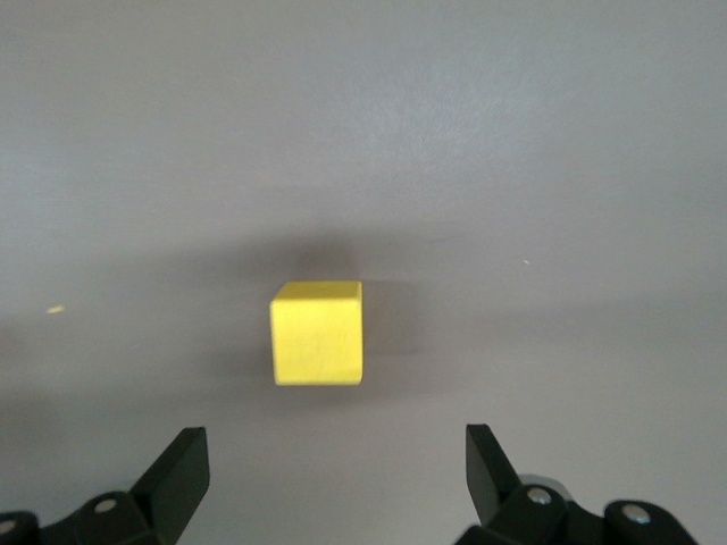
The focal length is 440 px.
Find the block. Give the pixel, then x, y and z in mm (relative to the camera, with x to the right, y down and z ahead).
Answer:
(319, 333), at (-27, 34, 251)

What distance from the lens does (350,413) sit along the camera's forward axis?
1.009ft

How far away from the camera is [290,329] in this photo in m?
0.25

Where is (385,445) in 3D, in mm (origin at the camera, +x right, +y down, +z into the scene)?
(14, 122, 312)

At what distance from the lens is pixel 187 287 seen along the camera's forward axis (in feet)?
0.95

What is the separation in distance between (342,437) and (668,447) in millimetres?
231

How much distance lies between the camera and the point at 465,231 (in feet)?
0.92

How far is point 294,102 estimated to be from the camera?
266 mm

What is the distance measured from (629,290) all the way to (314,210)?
0.696 ft

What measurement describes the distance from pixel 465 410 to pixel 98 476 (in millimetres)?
272

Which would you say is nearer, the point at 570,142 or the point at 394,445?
the point at 570,142

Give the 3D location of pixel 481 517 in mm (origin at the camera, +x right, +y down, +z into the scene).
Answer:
(34, 72, 129)

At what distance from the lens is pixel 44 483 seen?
12.70 inches

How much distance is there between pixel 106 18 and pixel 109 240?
133 millimetres

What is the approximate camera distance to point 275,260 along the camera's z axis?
28.7 cm

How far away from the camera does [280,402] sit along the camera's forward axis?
307 millimetres
